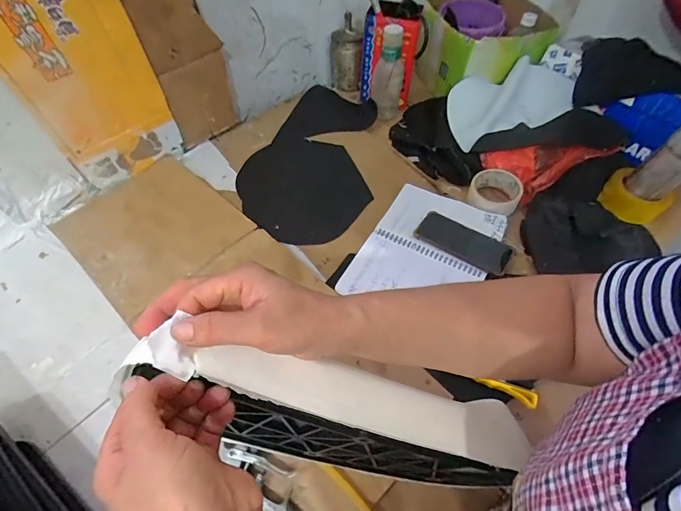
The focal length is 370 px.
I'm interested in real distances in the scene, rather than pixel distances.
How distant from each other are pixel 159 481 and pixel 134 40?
2.189ft

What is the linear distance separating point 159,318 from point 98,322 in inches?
16.01

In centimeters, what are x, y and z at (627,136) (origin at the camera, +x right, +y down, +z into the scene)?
(59.7, -24.7, 78.7)

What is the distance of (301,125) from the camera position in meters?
0.850

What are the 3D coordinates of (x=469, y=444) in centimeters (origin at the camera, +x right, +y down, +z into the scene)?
(11.5, 16.9, 33.5)

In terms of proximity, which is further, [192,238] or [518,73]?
[518,73]

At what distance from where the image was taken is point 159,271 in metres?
0.634

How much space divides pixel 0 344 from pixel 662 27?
54.65 inches

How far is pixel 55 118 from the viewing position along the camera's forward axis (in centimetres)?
61.6

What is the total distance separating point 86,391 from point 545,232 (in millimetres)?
790

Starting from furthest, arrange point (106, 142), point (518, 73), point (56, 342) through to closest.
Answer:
point (518, 73)
point (106, 142)
point (56, 342)

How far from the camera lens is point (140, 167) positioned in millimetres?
752

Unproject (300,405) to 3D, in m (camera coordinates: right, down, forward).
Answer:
(-0.029, 0.111, 0.275)

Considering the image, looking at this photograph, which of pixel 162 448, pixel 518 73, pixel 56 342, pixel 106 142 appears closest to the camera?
pixel 162 448

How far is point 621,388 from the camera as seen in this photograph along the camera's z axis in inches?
9.67

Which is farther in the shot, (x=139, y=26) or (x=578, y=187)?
(x=578, y=187)

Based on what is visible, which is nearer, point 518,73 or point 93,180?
point 93,180

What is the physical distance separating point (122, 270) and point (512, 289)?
1.993 ft

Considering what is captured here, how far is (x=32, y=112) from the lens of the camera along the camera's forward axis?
0.590 metres

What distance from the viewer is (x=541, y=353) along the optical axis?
11.77 inches

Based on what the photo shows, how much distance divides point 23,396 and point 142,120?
491 millimetres

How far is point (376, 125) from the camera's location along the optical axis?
0.859 meters

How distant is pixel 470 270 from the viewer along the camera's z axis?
2.041 ft
